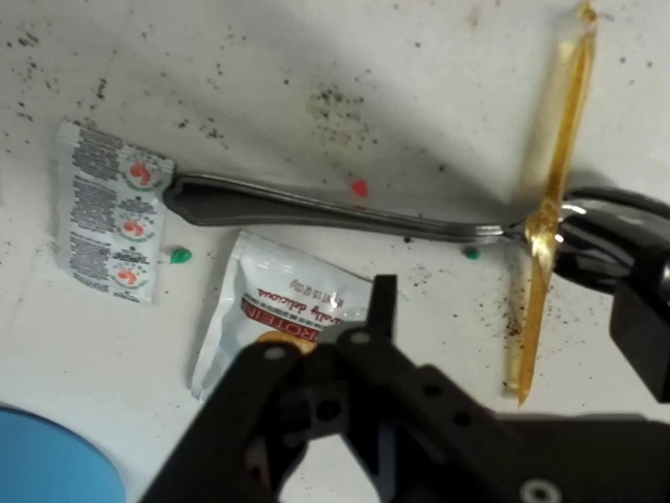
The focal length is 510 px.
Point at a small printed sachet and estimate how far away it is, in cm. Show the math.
Position in the image: (114, 212)
Opposite edges: (55, 205), (162, 221)
Size in pixels = √((162 - 55)² + (221 - 205)²) = 108 px
Actual size ≈ 3.9 cm
Distance from the camera = focal length · actual size / size in pixels = 510 · 3.9 / 108 = 18.4 cm
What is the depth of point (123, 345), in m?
0.242
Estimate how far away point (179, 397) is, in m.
0.262
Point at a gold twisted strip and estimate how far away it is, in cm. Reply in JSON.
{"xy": [543, 242], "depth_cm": 17.4}
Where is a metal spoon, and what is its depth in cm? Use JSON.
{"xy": [658, 230], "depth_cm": 15.7}
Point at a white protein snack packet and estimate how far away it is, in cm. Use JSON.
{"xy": [288, 293], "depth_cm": 20.2}
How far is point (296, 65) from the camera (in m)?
0.154
